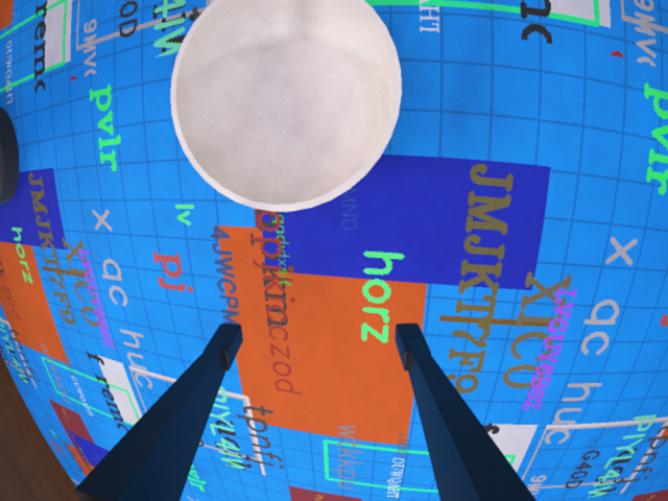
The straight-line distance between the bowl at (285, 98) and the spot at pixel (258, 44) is 31 millimetres.
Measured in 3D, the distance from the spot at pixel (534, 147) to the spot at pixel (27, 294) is 429 millimetres.
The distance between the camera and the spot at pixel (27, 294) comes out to 288 millimetres.
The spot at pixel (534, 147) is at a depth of 158 millimetres.
